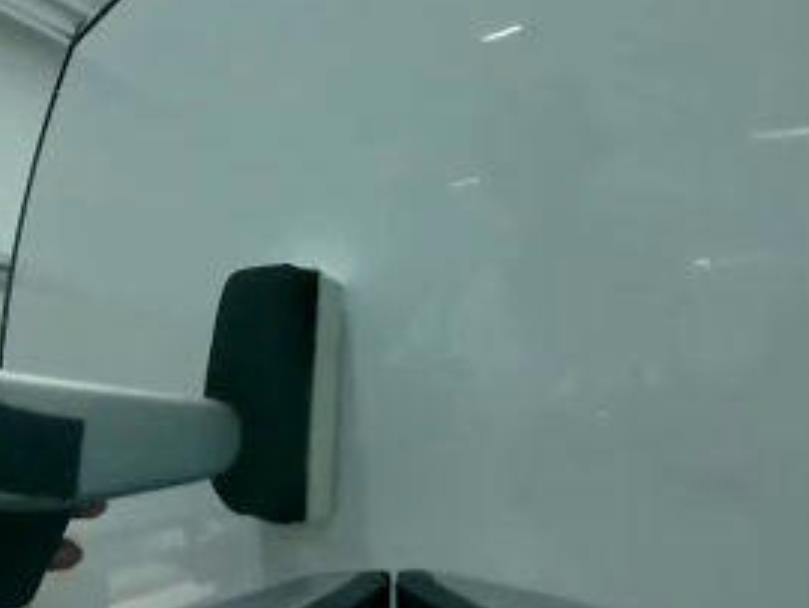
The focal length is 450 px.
* **depth at the eraser at pixel <271, 399> (cm):** 17.5
* **the eraser at pixel <271, 399> longest dimension (cm):** 10.5
